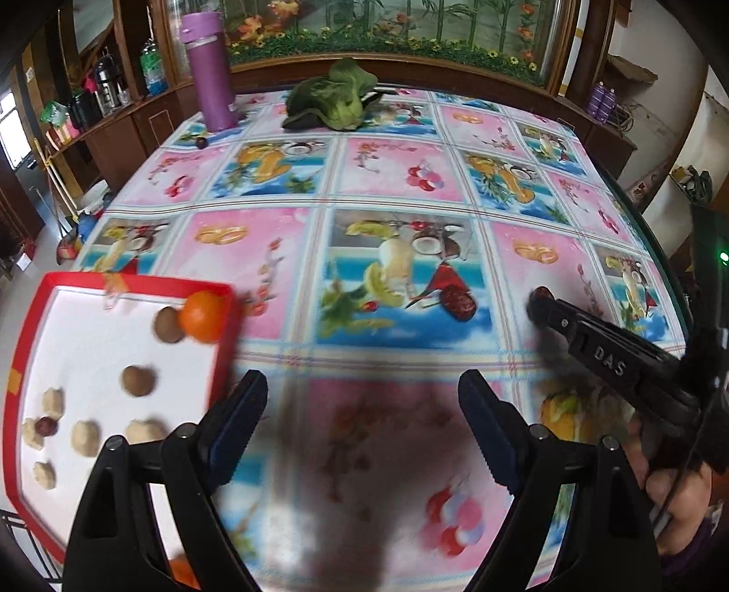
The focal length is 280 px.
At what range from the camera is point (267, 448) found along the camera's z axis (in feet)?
0.453

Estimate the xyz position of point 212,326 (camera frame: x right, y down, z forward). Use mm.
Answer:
(-89, 16, 151)

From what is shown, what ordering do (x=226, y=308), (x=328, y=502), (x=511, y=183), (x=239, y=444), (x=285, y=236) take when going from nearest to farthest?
(x=239, y=444), (x=328, y=502), (x=226, y=308), (x=285, y=236), (x=511, y=183)

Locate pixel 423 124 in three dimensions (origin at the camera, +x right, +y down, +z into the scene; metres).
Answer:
(0.095, -0.267, 0.357)

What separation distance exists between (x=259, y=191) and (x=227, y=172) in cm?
7.2

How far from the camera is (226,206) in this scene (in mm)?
243

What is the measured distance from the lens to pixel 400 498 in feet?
0.411

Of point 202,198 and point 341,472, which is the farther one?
point 202,198

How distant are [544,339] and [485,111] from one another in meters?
0.434

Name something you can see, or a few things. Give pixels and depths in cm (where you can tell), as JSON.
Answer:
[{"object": "date", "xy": [458, 301], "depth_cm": 19.1}, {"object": "red tray", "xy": [137, 285], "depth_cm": 16.4}, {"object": "purple flask", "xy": [212, 68]}, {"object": "small dark fruit", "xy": [201, 144], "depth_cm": 31.2}, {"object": "green leafy vegetable", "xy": [333, 98], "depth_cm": 28.1}]

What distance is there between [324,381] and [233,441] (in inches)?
3.46

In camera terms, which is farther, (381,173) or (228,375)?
(381,173)

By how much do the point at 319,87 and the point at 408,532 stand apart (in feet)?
1.379

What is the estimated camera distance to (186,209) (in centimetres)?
24.5

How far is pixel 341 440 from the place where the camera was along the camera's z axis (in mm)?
143

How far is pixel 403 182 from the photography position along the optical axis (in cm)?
26.6

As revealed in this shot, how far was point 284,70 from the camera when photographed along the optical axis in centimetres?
82.9

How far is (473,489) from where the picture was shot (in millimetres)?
126
